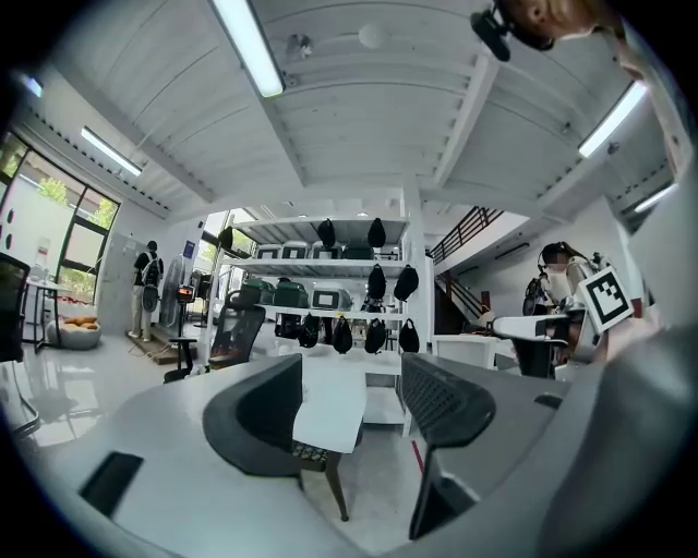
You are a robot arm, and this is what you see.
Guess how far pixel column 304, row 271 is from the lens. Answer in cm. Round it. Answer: Approx. 181 cm.
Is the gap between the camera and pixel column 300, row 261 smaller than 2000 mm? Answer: Yes.
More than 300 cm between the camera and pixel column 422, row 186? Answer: No.
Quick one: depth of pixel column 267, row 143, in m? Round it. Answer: Approx. 1.60 m.
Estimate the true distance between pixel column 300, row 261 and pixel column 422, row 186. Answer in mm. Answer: Approx. 1889 mm.
